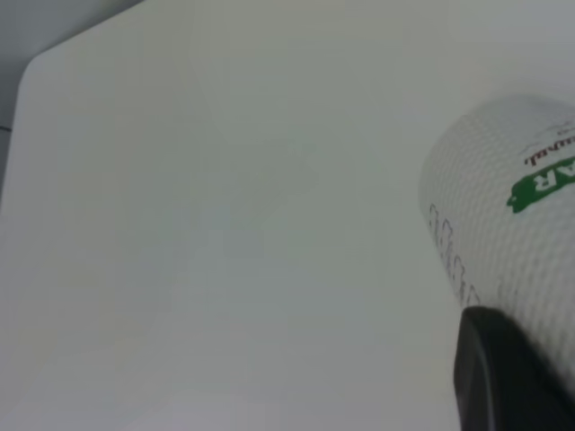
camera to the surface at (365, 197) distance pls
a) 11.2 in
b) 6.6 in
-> a
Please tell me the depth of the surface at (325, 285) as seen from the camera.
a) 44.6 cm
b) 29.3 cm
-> b
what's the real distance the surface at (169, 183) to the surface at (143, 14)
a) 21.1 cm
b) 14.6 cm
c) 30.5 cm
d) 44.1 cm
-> b
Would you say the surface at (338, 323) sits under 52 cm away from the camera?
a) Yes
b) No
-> a
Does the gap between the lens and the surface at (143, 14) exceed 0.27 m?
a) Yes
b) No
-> a
